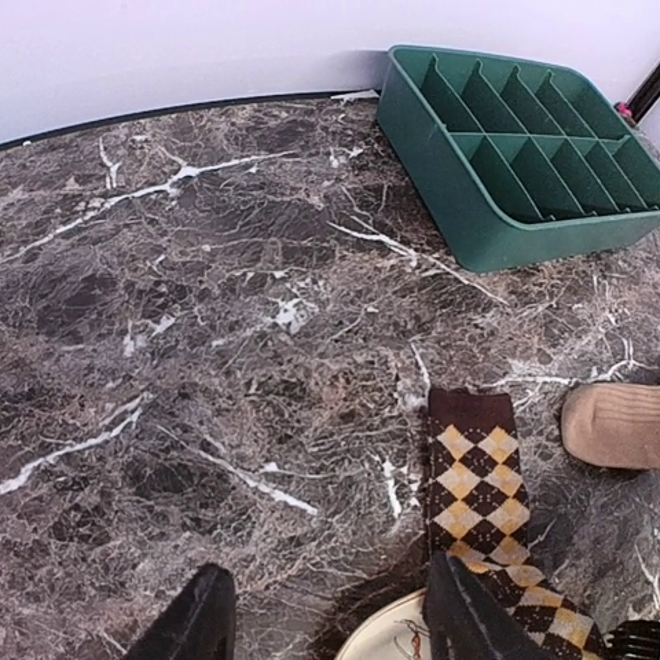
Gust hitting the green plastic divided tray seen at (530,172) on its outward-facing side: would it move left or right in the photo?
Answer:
left
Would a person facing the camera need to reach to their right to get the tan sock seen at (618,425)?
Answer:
no
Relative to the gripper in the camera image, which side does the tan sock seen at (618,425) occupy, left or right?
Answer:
right
